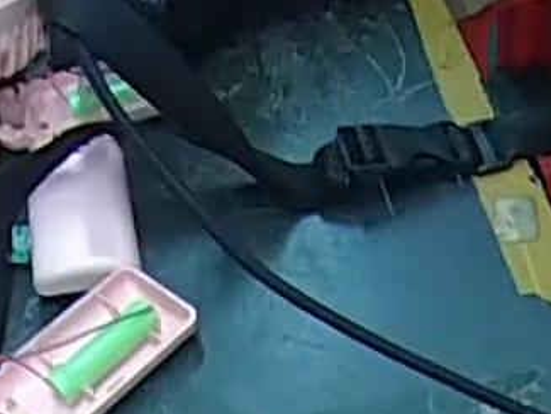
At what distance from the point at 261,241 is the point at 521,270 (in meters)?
0.11

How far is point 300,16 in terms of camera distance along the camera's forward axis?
1.877 feet

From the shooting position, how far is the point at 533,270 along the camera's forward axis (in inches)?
16.73

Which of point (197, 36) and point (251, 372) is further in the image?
point (197, 36)

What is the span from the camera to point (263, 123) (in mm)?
521

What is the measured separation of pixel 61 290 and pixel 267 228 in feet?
0.30

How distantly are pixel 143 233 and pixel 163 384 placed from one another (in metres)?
0.08

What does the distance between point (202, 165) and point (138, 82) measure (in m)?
0.07

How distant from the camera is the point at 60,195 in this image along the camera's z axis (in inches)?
18.37

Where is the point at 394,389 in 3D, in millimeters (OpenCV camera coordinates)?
(46, 70, 395)

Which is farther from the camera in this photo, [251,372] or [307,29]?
[307,29]

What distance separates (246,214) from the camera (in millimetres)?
468

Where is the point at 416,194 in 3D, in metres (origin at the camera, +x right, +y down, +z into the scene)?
(0.063, -0.006, 0.465)

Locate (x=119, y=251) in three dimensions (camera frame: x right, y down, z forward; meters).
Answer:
(-0.065, 0.020, 0.451)

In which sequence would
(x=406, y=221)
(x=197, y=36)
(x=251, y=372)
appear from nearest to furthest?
(x=251, y=372), (x=406, y=221), (x=197, y=36)

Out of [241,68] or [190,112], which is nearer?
[190,112]

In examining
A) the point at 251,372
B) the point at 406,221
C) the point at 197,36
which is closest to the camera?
the point at 251,372

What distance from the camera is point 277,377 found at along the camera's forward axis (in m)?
0.41

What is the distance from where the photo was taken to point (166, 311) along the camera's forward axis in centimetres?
43.0

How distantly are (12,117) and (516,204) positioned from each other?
0.25 m

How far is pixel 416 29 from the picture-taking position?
0.55m

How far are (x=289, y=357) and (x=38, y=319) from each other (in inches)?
4.36

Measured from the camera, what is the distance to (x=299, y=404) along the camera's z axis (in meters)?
0.40
